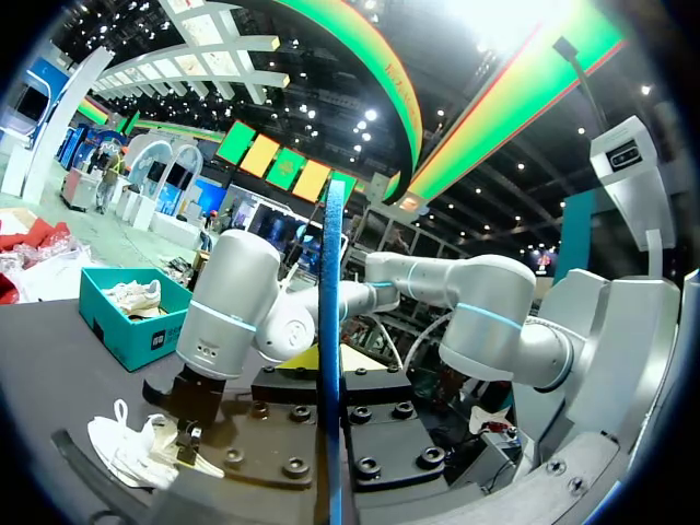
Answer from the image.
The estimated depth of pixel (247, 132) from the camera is 6.450 m.
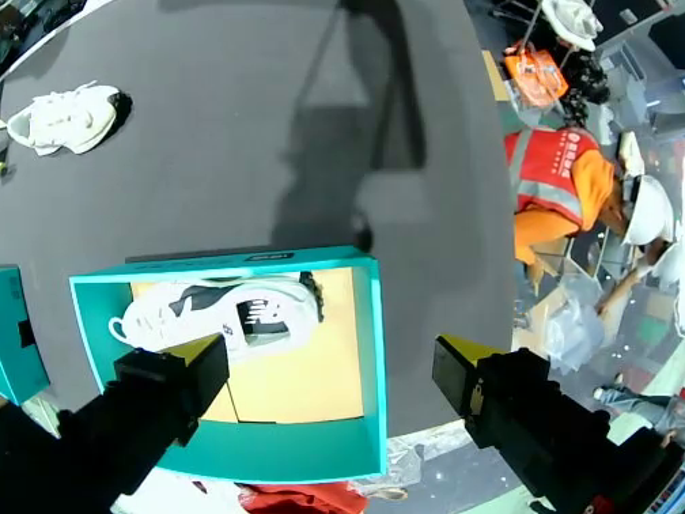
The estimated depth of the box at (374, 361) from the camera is 0.296 m.
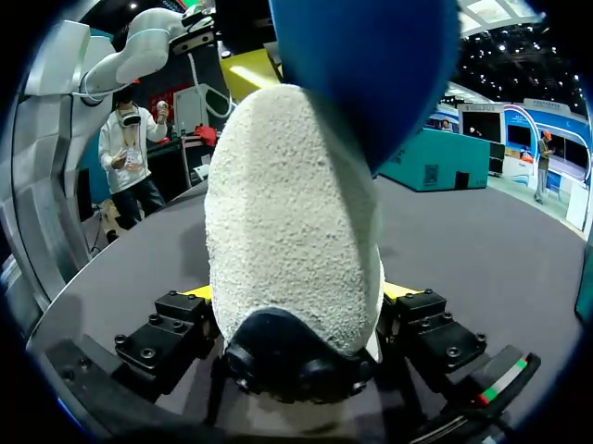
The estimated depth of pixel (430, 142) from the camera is 0.327 m.
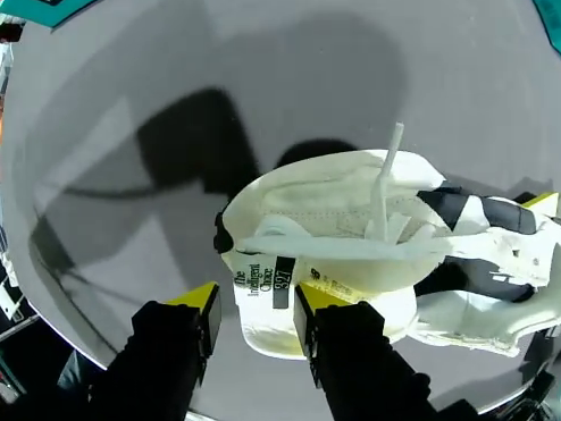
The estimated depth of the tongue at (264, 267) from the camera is 0.111 m.
